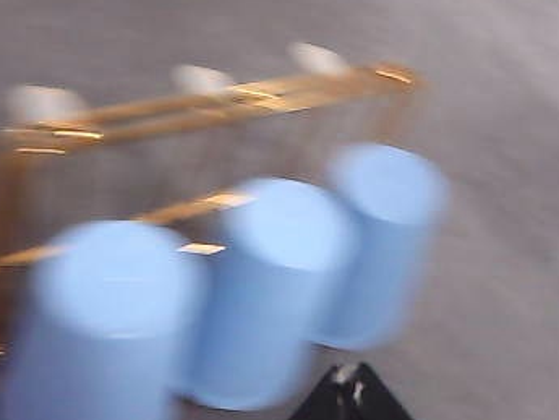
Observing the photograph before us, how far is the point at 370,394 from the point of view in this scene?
10.8 centimetres

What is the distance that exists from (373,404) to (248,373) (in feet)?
0.914

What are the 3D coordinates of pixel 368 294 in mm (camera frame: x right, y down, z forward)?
(51, 48, 415)

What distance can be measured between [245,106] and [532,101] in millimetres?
515

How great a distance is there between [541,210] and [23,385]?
49.6 cm

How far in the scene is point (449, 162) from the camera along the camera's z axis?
2.170 ft

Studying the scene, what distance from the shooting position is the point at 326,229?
0.350 meters

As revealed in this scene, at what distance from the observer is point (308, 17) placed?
2.412ft

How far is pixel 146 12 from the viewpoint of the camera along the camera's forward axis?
655 mm

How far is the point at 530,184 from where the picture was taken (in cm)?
68.0

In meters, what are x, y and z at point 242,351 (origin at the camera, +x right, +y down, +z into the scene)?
(-0.018, 0.069, 0.365)

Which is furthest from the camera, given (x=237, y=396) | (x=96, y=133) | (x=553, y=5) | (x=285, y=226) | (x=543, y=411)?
(x=553, y=5)

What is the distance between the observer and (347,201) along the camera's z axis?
376 mm

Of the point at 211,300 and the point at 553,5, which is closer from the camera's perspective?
the point at 211,300

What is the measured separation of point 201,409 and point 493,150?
0.400m

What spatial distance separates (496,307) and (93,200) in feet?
1.019

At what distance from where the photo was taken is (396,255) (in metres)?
0.395

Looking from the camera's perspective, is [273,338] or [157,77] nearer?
[273,338]

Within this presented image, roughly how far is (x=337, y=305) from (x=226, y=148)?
0.204 metres

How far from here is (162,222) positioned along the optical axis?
20.30 inches

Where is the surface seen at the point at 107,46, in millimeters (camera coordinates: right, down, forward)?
(-137, -132, 612)

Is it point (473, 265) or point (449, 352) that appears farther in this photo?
point (473, 265)

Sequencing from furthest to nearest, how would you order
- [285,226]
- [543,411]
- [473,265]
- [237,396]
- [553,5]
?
[553,5]
[473,265]
[543,411]
[237,396]
[285,226]
